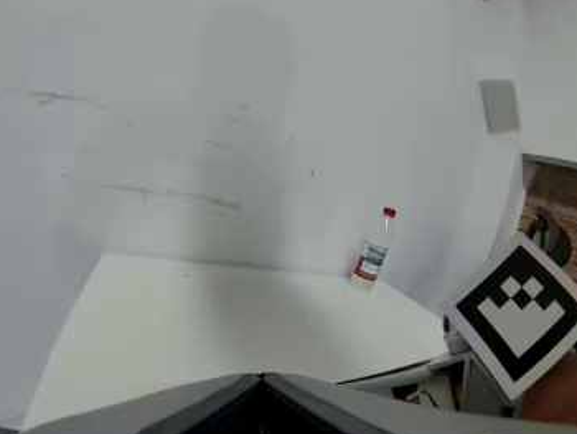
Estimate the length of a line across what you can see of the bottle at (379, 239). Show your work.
Physical span ~ 22.6 cm
Opposite edges: (359, 287), (393, 208)
Span in pixels = sqrt((393 - 359)**2 + (287 - 208)**2) = 86 px
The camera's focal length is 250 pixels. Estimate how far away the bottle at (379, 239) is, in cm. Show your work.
Distance from the camera = focal length * physical span / span in pixels = 250 * 22.6 / 86 = 65.7 cm
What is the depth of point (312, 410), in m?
0.073
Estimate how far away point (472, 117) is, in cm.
76.5
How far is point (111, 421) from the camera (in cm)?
5.8
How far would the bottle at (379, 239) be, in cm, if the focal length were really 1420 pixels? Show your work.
Distance from the camera = focal length * physical span / span in pixels = 1420 * 22.6 / 86 = 373.2 cm
